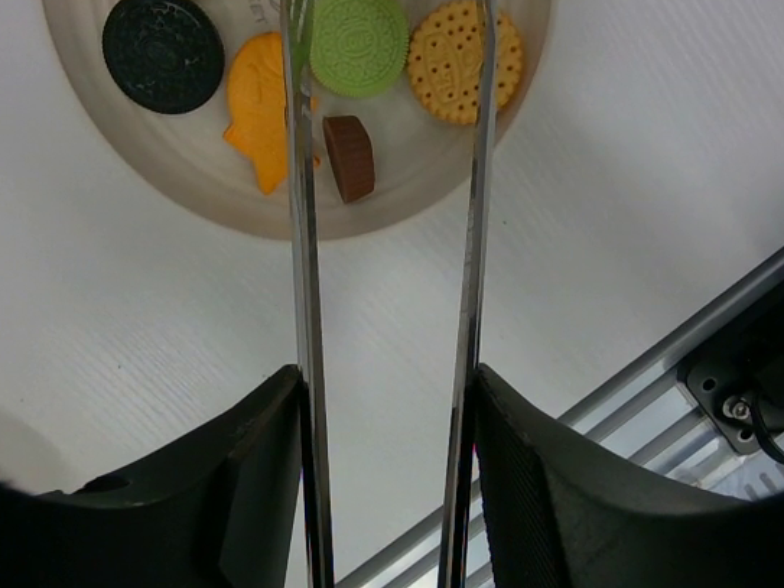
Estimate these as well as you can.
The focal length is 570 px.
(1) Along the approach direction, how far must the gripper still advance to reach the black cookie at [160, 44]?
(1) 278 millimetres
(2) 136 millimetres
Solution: 2
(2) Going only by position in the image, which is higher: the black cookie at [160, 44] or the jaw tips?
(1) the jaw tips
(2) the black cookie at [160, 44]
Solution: 2
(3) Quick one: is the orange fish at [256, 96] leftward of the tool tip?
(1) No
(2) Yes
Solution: 2
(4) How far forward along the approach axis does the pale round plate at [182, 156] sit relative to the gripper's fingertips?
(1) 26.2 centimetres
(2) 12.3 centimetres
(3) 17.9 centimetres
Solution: 2
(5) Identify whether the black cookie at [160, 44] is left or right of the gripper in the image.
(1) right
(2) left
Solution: 2
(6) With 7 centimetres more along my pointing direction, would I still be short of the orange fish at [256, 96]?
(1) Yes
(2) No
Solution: 1
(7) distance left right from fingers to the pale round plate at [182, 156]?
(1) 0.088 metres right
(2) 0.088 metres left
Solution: 2
